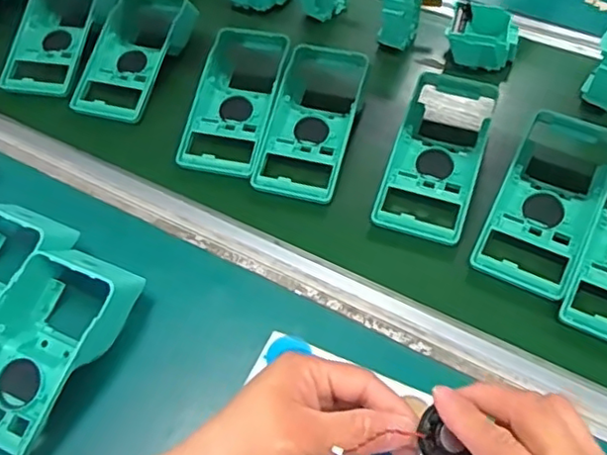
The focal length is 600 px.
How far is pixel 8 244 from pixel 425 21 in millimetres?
520

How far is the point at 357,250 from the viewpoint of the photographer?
54.8cm

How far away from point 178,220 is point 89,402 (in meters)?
0.180

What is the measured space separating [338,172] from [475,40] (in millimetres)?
246

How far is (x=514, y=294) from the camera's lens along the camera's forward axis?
501 mm

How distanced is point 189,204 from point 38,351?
7.41 inches

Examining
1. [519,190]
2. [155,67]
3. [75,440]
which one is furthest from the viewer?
[155,67]

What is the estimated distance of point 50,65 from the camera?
0.699 metres

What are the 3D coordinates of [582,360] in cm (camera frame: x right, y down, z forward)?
(22.1, 10.5, 47.5)

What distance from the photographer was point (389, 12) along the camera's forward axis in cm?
67.5

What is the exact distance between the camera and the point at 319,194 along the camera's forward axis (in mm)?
567

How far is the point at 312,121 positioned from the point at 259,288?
0.636 feet

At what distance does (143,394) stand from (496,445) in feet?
0.926

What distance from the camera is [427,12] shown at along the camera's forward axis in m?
0.717

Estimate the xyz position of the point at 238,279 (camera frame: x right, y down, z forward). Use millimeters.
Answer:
(-56, 44, 514)

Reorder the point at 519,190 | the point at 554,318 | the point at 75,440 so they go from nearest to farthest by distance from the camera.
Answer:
the point at 75,440, the point at 554,318, the point at 519,190

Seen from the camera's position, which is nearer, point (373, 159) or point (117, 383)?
point (117, 383)

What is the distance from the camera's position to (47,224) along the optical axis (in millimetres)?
499

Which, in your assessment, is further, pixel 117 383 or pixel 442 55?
pixel 442 55

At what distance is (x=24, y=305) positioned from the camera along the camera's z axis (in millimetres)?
471

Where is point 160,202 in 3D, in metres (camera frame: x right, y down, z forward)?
(-0.136, -0.024, 0.573)

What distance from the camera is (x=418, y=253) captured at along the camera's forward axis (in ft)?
1.748

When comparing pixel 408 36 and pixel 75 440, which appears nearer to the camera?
pixel 75 440
